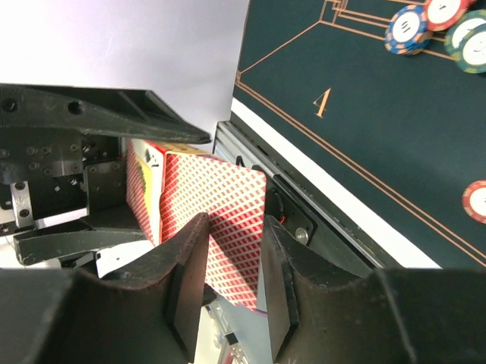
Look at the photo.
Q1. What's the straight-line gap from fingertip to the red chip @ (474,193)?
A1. 25.8 centimeters.

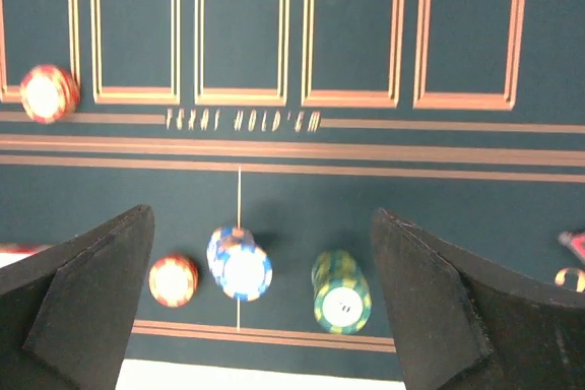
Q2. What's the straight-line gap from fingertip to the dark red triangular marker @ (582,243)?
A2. 30.7 centimeters.

